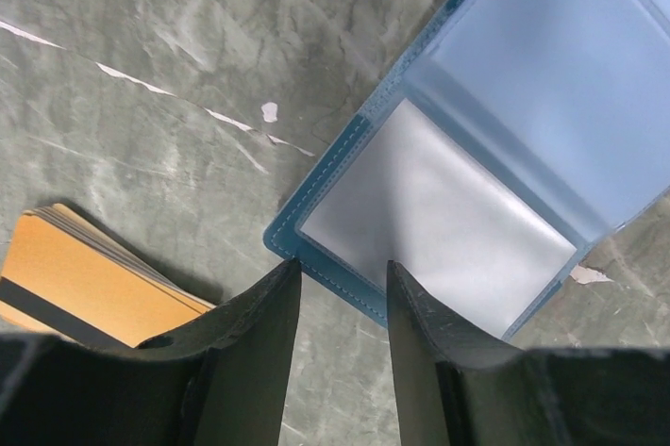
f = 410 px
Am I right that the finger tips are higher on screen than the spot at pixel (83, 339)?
yes

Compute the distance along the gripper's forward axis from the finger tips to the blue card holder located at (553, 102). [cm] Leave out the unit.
3.8

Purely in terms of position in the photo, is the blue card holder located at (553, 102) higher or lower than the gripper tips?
higher

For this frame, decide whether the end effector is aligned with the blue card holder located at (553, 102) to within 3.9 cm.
no

